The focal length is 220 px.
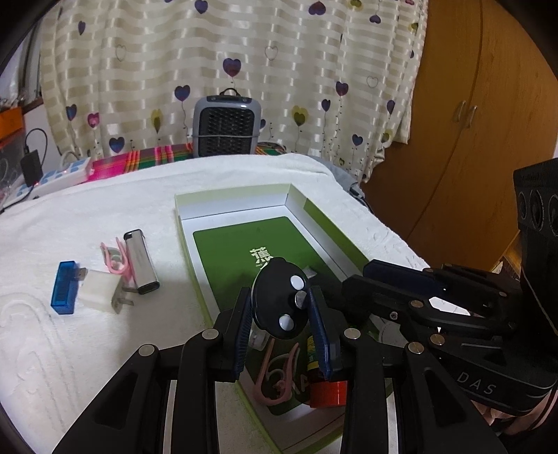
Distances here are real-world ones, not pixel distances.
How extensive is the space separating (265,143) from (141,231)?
430mm

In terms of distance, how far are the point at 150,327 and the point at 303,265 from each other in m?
0.153

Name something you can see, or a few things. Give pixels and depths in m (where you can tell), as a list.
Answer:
- blue USB stick (65, 288)
- white plug adapter (99, 288): 0.126 m
- white towel (105, 349)
- pink clip (117, 258): 0.157 m
- silver lighter (141, 260): 0.171 m

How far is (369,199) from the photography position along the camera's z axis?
1011mm

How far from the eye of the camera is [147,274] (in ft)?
0.535

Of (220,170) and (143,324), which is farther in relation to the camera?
(220,170)

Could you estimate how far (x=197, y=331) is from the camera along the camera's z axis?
14.4cm

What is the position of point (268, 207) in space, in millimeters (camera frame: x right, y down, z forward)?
(-13, -37, 274)

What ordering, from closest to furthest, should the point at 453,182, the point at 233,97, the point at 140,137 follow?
the point at 233,97 < the point at 140,137 < the point at 453,182

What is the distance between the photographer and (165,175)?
286mm

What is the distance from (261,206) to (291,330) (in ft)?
0.610

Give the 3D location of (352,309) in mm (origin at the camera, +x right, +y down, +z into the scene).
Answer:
(57, 56, 152)

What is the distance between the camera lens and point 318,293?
110mm

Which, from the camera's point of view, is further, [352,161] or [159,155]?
[352,161]

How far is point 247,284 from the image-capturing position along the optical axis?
0.183m

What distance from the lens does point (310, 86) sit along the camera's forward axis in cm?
58.5

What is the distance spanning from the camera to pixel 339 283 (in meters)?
0.200

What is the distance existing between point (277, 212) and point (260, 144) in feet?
1.078
